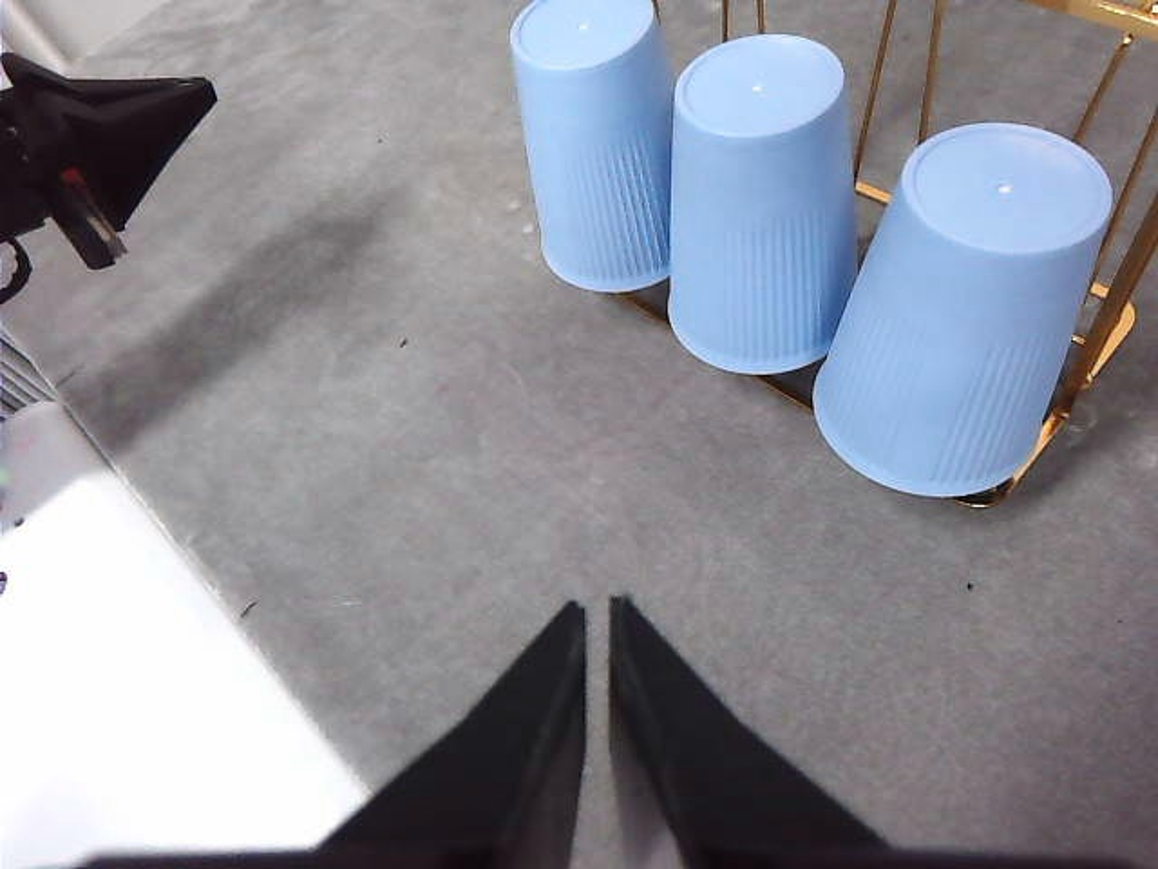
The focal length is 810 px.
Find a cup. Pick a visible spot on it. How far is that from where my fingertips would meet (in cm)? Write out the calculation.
Where the fingertips would meet: at (599, 628), depth ≈ 12.3 cm
Cup: at (943, 366), depth ≈ 24.9 cm
Forward = object depth - fingertip depth = 24.9 - 12.3 = 12.6 cm
Right of the fingertips ≈ 10.5 cm
Down from the fingertips ≈ -5.0 cm
Total distance = sqrt(forward^2 + right^2 + down^2) = sqrt(12.6^2 + 10.5^2 + (-5.0)^2) = 17.1 cm
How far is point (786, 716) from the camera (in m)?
0.308
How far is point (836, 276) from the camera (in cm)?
30.4
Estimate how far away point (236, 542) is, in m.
0.402
